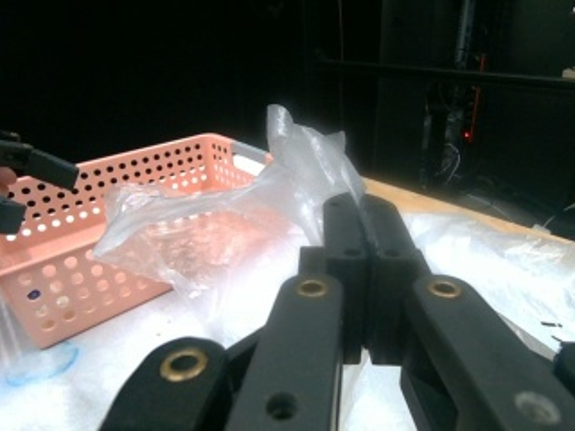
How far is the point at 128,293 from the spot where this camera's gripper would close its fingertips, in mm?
301

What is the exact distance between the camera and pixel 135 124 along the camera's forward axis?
120.9 cm

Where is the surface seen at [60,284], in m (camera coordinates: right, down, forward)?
(-0.175, 0.054, 0.321)

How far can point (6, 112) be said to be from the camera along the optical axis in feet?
3.233

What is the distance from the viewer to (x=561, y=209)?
60.03 inches

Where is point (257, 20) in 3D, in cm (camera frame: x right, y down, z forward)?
(-10.2, -69.4, 140.1)

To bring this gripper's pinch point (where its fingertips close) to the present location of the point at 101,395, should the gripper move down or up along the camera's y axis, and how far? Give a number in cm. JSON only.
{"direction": "down", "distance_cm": 12.0}

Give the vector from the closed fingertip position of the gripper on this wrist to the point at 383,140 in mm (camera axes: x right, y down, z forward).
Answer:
(388, -321, 1505)

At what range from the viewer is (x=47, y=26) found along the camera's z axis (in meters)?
0.988

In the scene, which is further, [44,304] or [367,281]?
[44,304]

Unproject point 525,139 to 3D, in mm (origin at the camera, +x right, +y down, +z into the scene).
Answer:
(1041, -335, 1609)

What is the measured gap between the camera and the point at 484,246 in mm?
382

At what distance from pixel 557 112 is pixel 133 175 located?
1.622 metres

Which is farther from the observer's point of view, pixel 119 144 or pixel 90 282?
pixel 119 144

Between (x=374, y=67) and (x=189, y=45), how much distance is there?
594 millimetres

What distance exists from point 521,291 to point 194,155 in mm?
448

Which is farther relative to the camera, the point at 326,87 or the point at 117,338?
the point at 326,87

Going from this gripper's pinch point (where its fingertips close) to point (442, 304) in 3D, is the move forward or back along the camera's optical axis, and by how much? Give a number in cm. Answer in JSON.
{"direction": "back", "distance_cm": 4.5}

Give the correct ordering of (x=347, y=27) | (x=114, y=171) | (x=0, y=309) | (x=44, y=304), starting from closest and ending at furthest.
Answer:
(x=44, y=304), (x=0, y=309), (x=114, y=171), (x=347, y=27)

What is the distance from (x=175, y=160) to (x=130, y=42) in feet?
2.475

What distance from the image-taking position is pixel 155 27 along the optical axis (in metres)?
1.168

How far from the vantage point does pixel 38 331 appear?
32.5 cm

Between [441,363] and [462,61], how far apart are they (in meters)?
2.146

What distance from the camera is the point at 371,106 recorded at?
1541 millimetres

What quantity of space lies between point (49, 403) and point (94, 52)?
1.025 meters

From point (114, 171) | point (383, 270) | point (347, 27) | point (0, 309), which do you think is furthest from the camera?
point (347, 27)

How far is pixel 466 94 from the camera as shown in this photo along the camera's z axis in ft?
6.004
